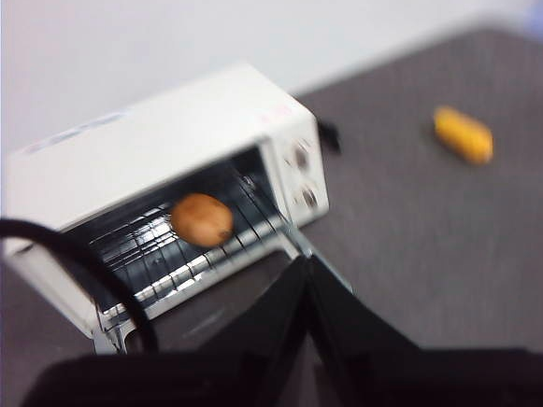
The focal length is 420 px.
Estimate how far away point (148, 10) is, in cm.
75.6
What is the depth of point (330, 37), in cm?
96.7
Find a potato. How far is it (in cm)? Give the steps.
Location: (202, 220)
Opposite edges: (181, 199), (223, 242)
Size in the image = √((223 − 181)² + (242 − 199)²) = 60 px
True size ≈ 7.5 cm
Depth = focal length × true size ÷ size in the image = 420 × 7.5 ÷ 60 = 52.5 cm
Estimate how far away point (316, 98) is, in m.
0.949
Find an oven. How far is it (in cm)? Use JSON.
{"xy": [186, 145], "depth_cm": 50.9}
